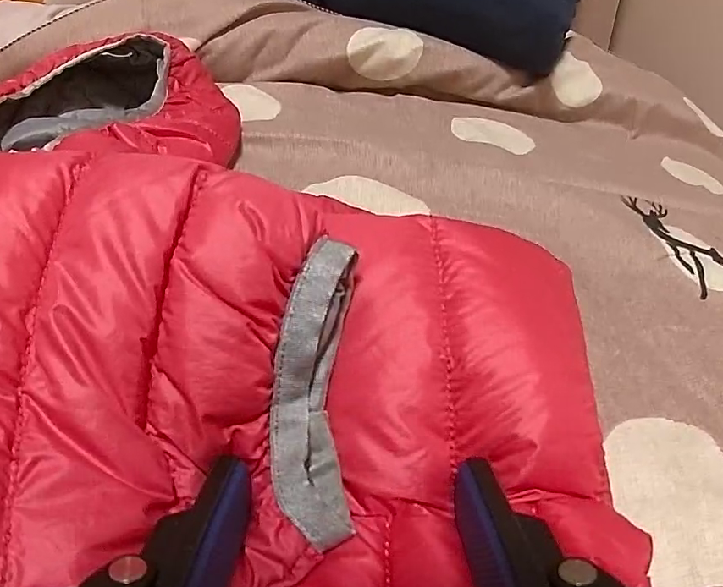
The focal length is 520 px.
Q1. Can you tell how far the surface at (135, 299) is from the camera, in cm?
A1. 10.9 cm

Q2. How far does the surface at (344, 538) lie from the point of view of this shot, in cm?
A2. 9.2 cm

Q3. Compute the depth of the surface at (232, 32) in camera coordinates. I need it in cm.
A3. 38.2 cm

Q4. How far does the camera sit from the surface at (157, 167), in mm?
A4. 134 mm

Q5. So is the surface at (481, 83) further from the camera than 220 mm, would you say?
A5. Yes

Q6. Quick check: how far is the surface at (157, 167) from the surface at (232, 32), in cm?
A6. 31.1 cm

